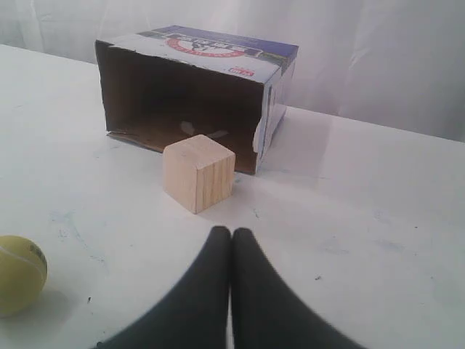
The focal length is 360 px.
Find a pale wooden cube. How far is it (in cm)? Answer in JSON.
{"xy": [198, 171], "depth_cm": 37.9}
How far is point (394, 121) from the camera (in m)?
0.750
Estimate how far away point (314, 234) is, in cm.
39.7
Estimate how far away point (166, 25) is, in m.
0.826
